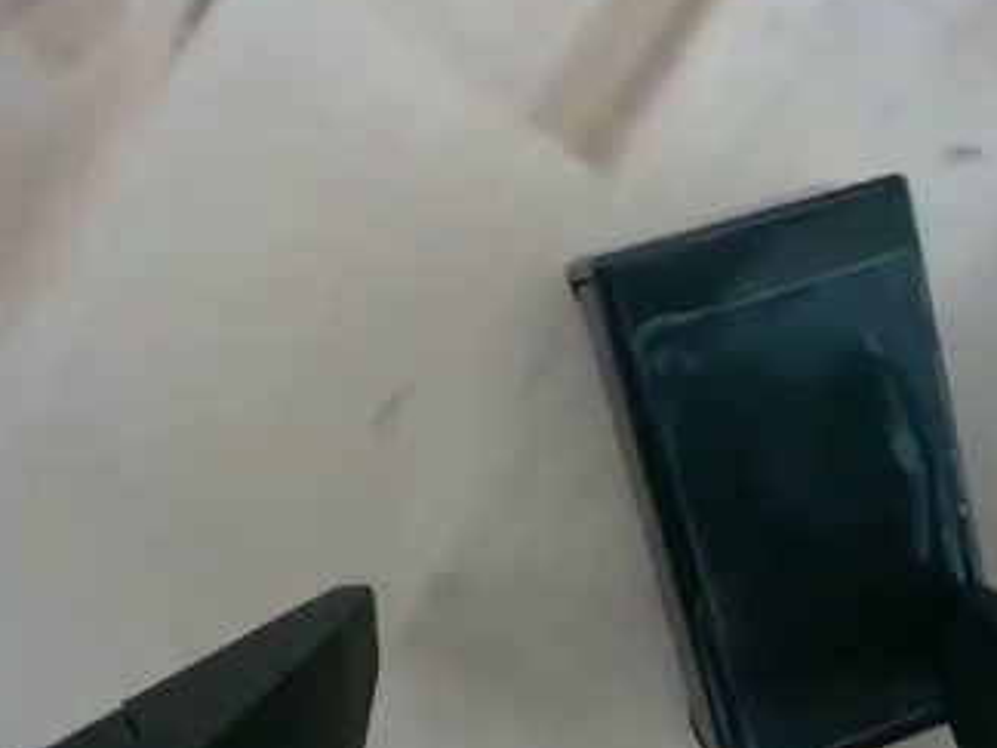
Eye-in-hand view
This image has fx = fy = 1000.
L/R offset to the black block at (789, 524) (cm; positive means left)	-1.1
